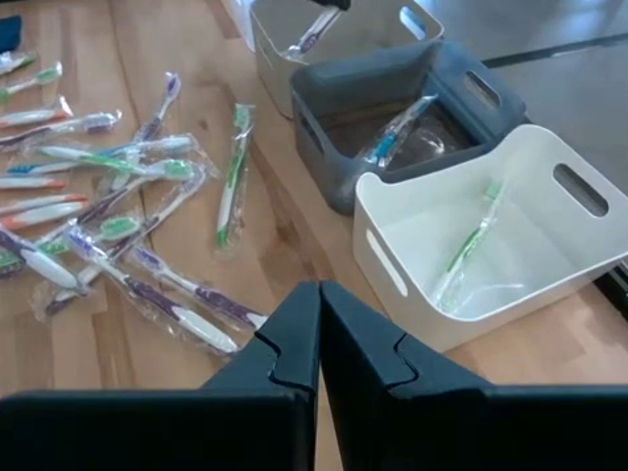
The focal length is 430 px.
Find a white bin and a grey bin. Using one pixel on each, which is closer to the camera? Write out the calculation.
White bin: at (553, 244), depth ~ 38.9 cm
Grey bin: at (354, 93), depth ~ 45.4 cm
Compare the depths: 38.9 < 45.4
Answer: white bin
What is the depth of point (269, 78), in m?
0.51
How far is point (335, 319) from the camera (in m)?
0.09
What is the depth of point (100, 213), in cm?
40.1
